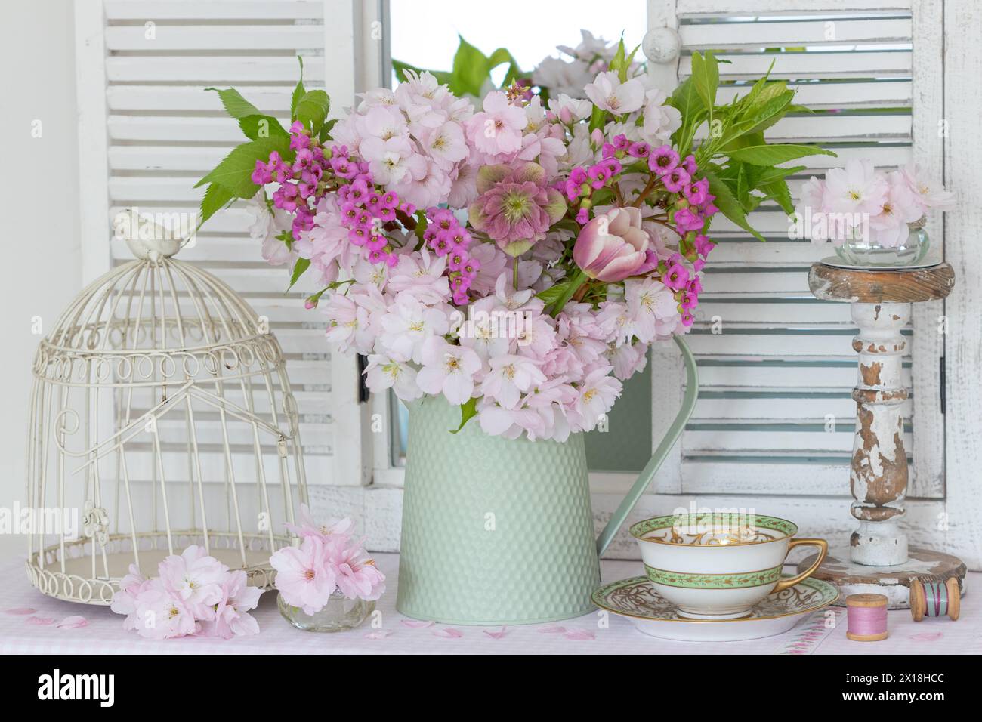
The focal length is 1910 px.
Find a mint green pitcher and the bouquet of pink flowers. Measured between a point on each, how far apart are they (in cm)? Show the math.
Mint green pitcher: at (504, 519), depth: about 111.1 cm
Bouquet of pink flowers: at (509, 227), depth: about 104.6 cm
Difference across the image: about 16.5 cm
Depth difference = 111.1 - 104.6 = 6.5 cm
Straight-line distance = sqrt(difference across the image^2 + depth difference^2) = sqrt(16.5^2 + 6.5^2) = 17.7 cm
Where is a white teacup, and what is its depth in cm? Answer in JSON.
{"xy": [719, 561], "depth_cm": 106.6}
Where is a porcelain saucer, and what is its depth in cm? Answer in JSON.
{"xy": [721, 630], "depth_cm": 107.9}
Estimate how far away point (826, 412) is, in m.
1.23
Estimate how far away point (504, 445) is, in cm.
110.8
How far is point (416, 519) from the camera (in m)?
1.13
